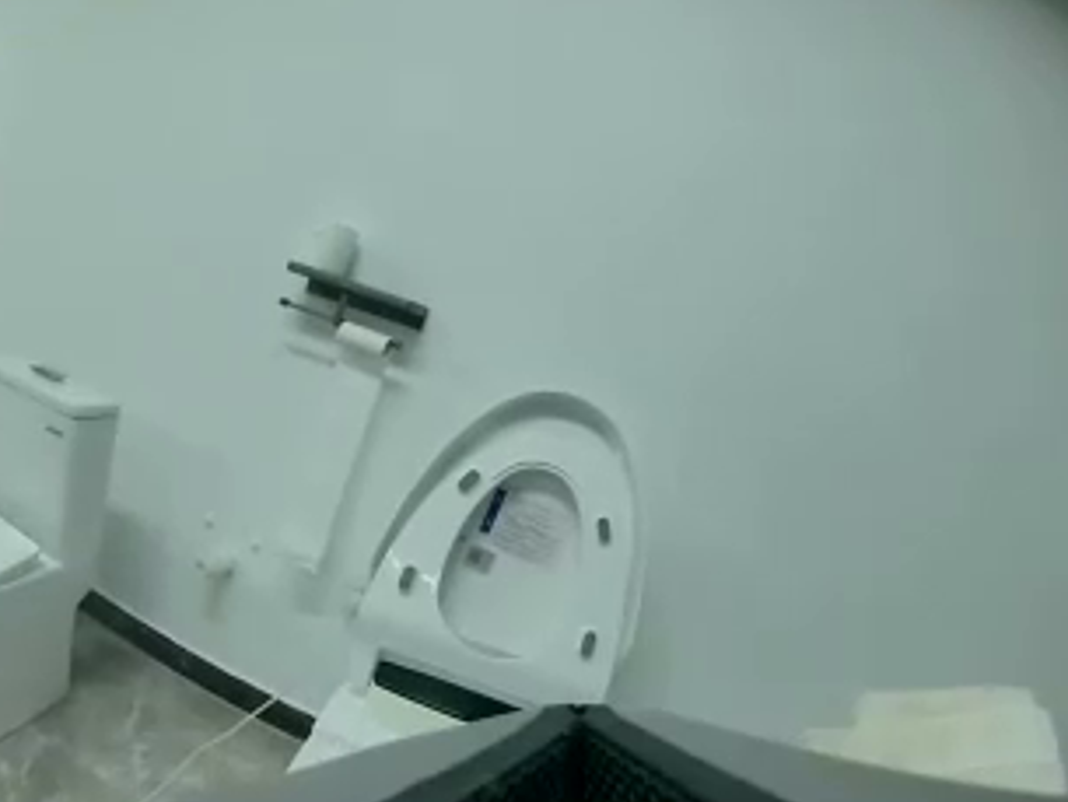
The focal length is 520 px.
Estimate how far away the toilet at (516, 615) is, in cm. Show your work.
True size ≈ 39.6 cm
Endpoints: (378, 560), (619, 657)
Size in the image = √((619 - 378)² + (657 - 560)²) = 260 px
Depth = focal length × true size / size in the image = 520 × 39.6 / 260 = 79.2 cm
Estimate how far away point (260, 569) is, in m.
1.094
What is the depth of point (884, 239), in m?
0.936
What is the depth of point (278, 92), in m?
0.996
